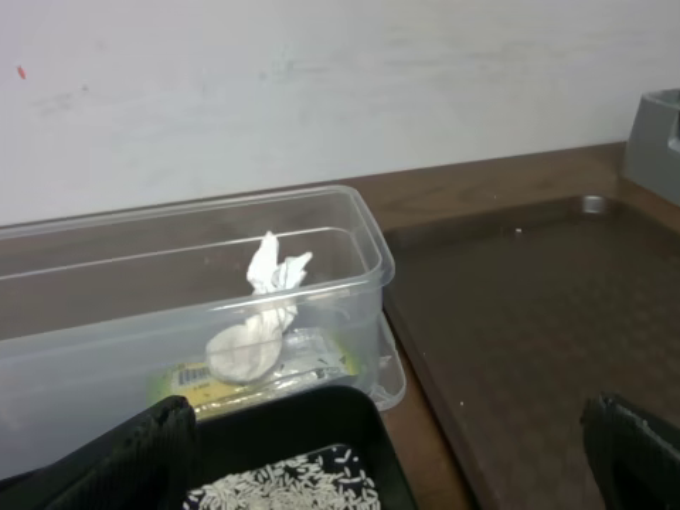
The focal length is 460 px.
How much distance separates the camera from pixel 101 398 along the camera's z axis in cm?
26.1

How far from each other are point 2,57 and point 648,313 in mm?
648

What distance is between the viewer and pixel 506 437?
0.864 feet

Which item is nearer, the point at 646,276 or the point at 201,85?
the point at 646,276

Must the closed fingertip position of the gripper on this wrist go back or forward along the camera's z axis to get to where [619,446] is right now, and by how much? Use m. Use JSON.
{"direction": "back", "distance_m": 0.022}

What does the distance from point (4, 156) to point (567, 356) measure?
604 millimetres

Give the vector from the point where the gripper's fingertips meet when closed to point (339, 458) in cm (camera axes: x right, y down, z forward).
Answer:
(-0.9, 8.3, 17.0)

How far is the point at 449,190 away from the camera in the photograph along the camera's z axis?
55.7 centimetres

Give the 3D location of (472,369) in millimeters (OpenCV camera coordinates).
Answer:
(92, 79, 311)

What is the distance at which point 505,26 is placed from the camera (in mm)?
549

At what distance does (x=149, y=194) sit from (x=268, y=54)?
0.732 ft

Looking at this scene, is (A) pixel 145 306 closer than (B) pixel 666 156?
Yes

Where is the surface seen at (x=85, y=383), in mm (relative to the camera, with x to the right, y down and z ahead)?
(-131, 66, 252)

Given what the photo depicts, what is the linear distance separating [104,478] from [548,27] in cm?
65.5

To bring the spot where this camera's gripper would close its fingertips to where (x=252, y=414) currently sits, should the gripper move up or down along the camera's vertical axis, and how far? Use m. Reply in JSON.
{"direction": "down", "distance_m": 0.051}

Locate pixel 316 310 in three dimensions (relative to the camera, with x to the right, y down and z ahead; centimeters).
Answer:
(-1.2, 3.0, 25.4)

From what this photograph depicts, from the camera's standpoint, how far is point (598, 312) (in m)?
0.344

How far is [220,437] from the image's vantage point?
251 mm

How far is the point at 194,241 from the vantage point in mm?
350

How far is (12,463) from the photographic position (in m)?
0.276

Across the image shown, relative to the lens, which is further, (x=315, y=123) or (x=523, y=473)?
(x=315, y=123)

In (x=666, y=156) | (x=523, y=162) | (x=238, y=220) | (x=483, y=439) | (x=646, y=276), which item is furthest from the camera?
(x=523, y=162)

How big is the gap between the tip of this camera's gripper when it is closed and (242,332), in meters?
0.174

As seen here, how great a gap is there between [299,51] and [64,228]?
32.7cm

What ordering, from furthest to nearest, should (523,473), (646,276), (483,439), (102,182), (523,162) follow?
(523,162)
(102,182)
(646,276)
(483,439)
(523,473)

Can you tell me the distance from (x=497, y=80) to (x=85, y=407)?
561mm

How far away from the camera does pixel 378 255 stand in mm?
259
